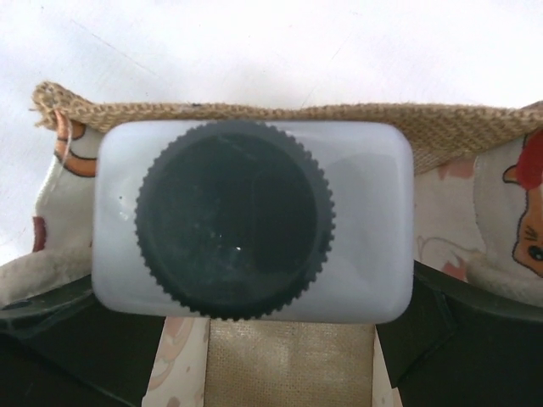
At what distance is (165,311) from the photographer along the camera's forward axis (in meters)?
0.071

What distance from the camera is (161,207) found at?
0.227 feet

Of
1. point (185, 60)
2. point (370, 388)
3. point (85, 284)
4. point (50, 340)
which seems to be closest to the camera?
point (50, 340)

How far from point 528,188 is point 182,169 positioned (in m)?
0.088

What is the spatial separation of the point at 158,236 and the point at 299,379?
0.192 metres

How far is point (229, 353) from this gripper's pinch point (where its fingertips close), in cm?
11.6

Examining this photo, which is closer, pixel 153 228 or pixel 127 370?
pixel 153 228

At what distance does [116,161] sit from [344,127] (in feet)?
0.167

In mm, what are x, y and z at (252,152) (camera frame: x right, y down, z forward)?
(-4, -11, 69)

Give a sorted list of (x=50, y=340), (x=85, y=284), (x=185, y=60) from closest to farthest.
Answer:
(x=50, y=340)
(x=85, y=284)
(x=185, y=60)

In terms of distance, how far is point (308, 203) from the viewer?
0.068m

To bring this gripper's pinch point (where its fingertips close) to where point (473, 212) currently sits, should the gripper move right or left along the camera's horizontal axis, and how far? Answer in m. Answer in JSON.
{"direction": "right", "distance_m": 0.066}

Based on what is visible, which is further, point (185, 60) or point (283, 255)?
point (185, 60)

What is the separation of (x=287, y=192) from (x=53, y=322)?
0.177 ft

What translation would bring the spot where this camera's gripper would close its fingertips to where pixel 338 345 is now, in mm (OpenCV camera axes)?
(46, 76, 71)

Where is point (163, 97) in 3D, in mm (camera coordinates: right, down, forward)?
(-81, -80, 242)

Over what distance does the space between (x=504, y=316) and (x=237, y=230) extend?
0.055 metres

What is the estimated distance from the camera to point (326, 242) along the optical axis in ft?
0.224

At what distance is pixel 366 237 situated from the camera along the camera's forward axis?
0.229 feet

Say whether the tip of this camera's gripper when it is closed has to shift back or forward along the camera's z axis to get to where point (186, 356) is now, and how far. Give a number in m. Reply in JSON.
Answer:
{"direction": "forward", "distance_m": 0.041}

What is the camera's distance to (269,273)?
0.221ft

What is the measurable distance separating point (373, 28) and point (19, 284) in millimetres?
251

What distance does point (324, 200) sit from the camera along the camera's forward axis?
68mm

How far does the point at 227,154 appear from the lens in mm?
69

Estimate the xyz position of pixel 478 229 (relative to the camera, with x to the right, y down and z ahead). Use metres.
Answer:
(0.066, 0.007, 0.105)

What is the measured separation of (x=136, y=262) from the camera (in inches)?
2.80

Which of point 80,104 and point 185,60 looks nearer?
point 80,104
